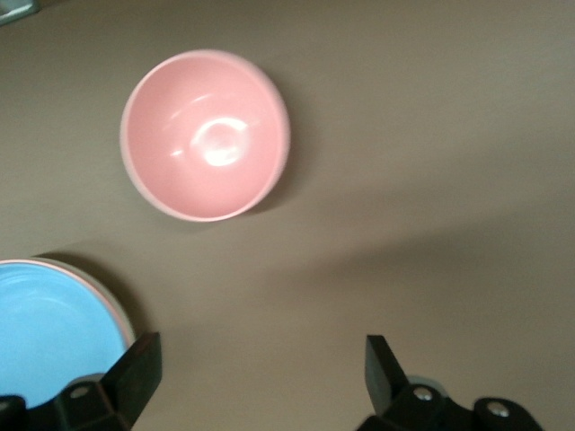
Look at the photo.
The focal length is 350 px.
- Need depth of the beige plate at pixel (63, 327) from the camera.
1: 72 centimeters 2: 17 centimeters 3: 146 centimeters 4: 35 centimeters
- 4
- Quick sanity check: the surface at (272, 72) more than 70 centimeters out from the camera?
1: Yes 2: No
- 2
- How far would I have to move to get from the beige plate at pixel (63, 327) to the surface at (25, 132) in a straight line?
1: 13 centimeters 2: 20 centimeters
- 2
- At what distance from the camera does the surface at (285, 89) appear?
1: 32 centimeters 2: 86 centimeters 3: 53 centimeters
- 1
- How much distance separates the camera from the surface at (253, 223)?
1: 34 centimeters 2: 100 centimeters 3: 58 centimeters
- 1
